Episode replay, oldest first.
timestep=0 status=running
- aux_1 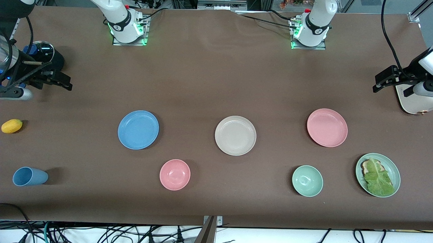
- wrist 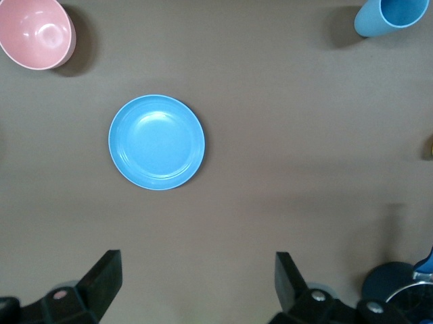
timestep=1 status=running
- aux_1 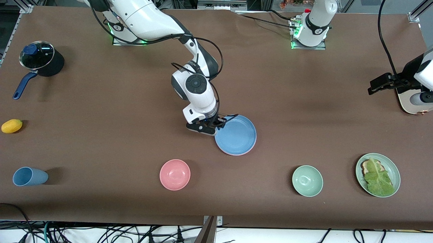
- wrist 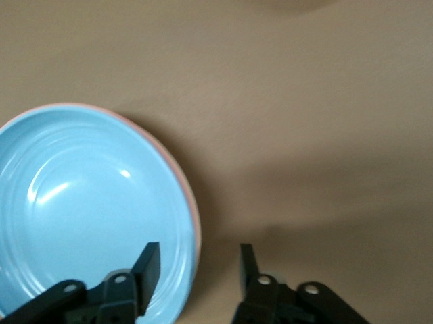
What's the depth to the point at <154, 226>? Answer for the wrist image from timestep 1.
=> Approximately 22.2 cm.
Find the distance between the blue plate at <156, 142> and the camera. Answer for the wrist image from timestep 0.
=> Around 55.4 cm.
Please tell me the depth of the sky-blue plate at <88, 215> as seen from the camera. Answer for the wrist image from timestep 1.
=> Roughly 23.6 cm.
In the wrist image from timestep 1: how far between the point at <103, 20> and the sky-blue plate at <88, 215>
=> That's roughly 17.3 cm.
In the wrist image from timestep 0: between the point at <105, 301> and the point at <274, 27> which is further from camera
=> That would be the point at <274, 27>.
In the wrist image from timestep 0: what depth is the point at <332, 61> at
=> The camera is 52.1 cm from the point at <332, 61>.
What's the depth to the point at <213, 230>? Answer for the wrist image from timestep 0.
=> 60.0 cm or so.
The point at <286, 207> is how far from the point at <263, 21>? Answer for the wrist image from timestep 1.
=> About 14.8 cm.
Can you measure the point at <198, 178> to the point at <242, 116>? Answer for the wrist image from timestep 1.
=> roughly 6.3 cm
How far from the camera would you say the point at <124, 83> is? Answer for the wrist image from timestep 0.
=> Somewhere near 53.4 cm.
